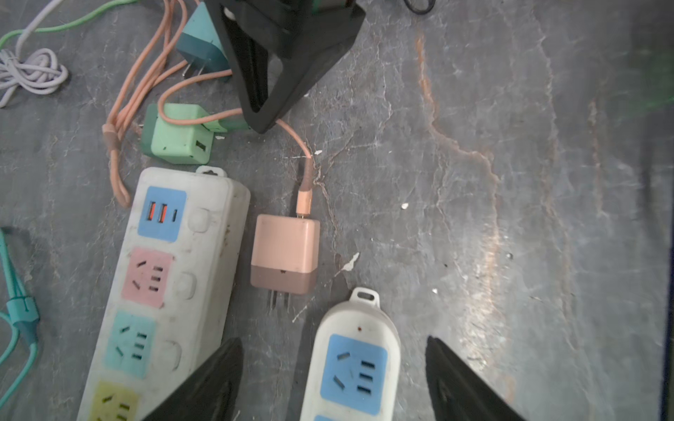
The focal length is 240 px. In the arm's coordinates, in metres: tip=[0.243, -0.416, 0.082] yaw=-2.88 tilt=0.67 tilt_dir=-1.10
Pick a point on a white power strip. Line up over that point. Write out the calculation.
White power strip: pixel (162, 325)
Going straight down, the gripper lands at: (345, 321)
Gap right in the image ~ -0.123 m
Gap up in the image ~ -0.005 m
Image right, in the arm's axes = (cos(yaw), sin(yaw)) = (cos(-2.88), sin(-2.88)) = (-0.966, -0.259)
Image up, in the arm's axes = (-sin(yaw), cos(yaw)) = (0.259, -0.966)
Move = gap right * image right + gap up * image up = -0.123 * (-0.966, -0.259) + (-0.005) * (0.259, -0.966) = (0.118, 0.037) m
Target = tip + move = (0.243, -0.416) + (0.118, 0.037) = (0.361, -0.379) m
Length of the move = sqrt(0.118**2 + 0.037**2) = 0.124 m
Lined up to begin with (within 0.02 m)? 0.124 >= 0.02, so no
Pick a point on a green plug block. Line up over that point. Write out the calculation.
Green plug block: pixel (176, 144)
Going straight down, the gripper lands at: (345, 321)
Gap right in the image ~ -0.127 m
Gap up in the image ~ 0.117 m
Image right, in the arm's axes = (cos(yaw), sin(yaw)) = (cos(-2.88), sin(-2.88)) = (-0.966, -0.259)
Image up, in the arm's axes = (-sin(yaw), cos(yaw)) = (0.259, -0.966)
Move = gap right * image right + gap up * image up = -0.127 * (-0.966, -0.259) + 0.117 * (0.259, -0.966) = (0.153, -0.080) m
Target = tip + move = (0.243, -0.416) + (0.153, -0.080) = (0.396, -0.496) m
Length of the move = sqrt(0.153**2 + (-0.080)**2) = 0.173 m
Lined up to begin with (within 0.02 m)? 0.173 >= 0.02, so no
